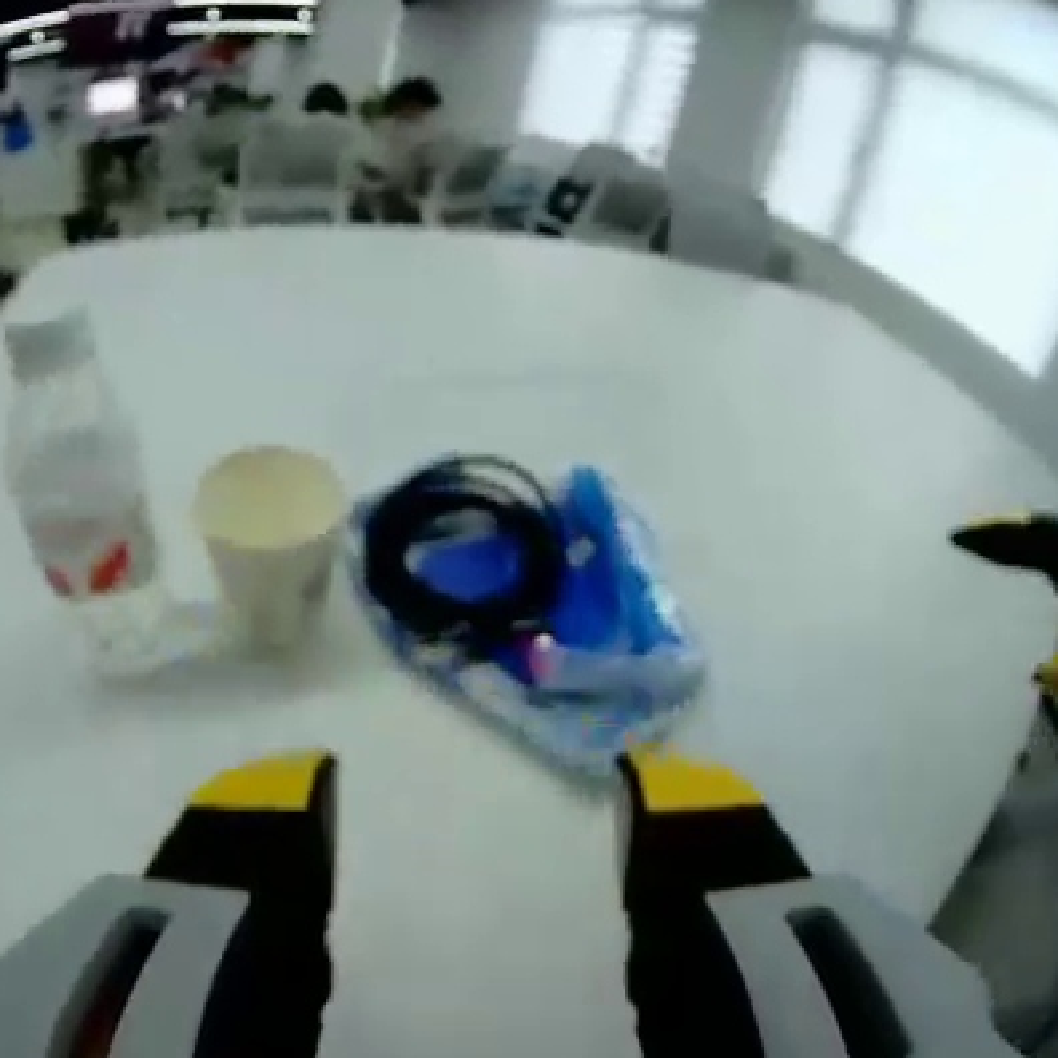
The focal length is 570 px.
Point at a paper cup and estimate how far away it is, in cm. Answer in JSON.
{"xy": [268, 506], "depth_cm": 23.4}
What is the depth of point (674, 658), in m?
0.269
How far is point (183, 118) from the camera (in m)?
2.011
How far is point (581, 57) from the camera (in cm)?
303.8
